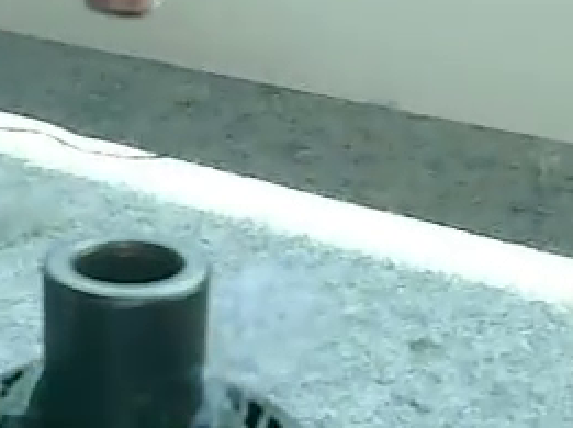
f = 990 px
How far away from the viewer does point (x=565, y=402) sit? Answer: The camera is 32.7 cm from point (x=565, y=402).
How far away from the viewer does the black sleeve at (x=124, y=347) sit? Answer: The camera is 10.1 cm from the black sleeve at (x=124, y=347).
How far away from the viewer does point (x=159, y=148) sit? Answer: The camera is 47.1 cm from point (x=159, y=148).
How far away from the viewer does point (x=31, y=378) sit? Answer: The camera is 11.5 cm from point (x=31, y=378).
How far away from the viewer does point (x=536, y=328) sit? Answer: The camera is 35.9 cm from point (x=536, y=328).
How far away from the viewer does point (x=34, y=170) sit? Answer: The camera is 44.8 cm from point (x=34, y=170).
